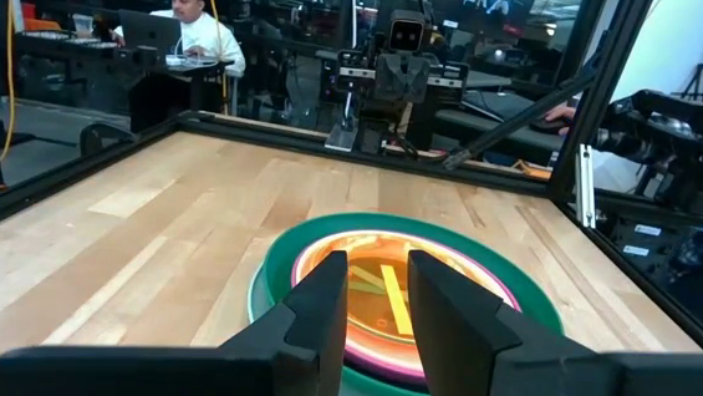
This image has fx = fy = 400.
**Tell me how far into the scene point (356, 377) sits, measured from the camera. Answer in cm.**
About 25.0 cm

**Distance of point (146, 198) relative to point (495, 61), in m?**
About 3.486 m

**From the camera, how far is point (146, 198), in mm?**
About 499 mm

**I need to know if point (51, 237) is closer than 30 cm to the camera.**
No

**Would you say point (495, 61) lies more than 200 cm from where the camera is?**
Yes

